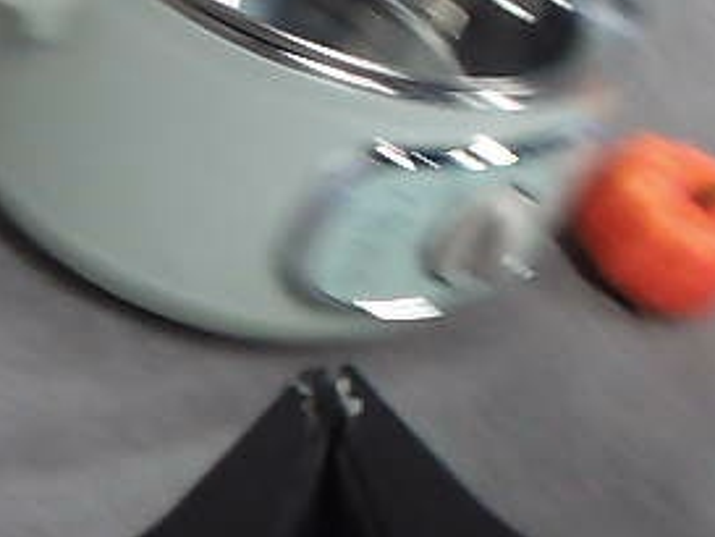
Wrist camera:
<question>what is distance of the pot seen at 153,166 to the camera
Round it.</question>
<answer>around 14 inches</answer>
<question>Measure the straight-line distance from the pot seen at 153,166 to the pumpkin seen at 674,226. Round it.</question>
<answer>around 10 inches</answer>
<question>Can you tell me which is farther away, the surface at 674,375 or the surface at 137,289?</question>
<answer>the surface at 674,375</answer>
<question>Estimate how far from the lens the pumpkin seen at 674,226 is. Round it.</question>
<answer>around 20 inches</answer>
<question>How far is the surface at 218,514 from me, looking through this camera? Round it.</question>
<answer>around 4 inches</answer>
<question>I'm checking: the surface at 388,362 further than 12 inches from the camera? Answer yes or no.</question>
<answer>yes</answer>
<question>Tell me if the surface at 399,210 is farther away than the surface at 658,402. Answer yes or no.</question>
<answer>no</answer>
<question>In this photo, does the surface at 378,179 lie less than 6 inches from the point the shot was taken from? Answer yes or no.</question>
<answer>no</answer>
